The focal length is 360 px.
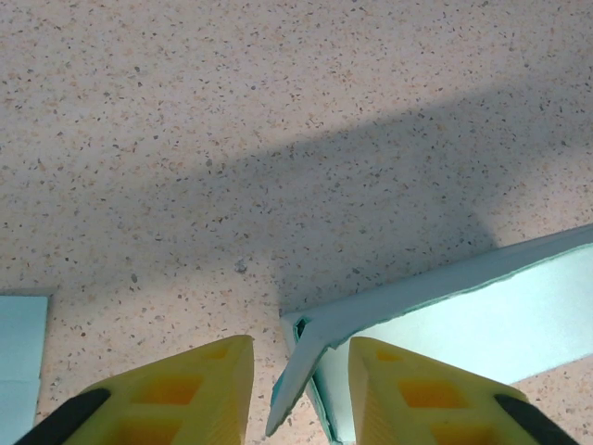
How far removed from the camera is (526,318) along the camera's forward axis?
129 mm

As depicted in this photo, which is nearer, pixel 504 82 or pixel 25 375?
pixel 25 375

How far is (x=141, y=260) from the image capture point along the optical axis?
0.718 feet

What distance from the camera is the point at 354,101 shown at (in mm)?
257

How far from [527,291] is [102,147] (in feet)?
0.799

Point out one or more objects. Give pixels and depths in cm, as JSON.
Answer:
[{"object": "box", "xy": [482, 315], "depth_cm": 12.7}]

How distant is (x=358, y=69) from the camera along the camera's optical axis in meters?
0.263

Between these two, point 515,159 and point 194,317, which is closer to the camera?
point 194,317

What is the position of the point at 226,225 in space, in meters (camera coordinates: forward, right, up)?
(0.229, -0.044, -0.002)

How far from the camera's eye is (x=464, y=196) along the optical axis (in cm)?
25.0

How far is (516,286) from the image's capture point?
12.9 cm

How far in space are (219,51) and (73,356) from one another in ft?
0.710

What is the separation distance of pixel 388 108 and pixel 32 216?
0.243 m

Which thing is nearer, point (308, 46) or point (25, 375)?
point (25, 375)

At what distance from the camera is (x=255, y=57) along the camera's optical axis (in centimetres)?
25.6

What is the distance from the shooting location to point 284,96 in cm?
25.2

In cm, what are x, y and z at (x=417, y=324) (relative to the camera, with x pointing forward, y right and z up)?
(12.2, 4.1, -3.5)

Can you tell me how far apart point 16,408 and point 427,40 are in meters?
0.358
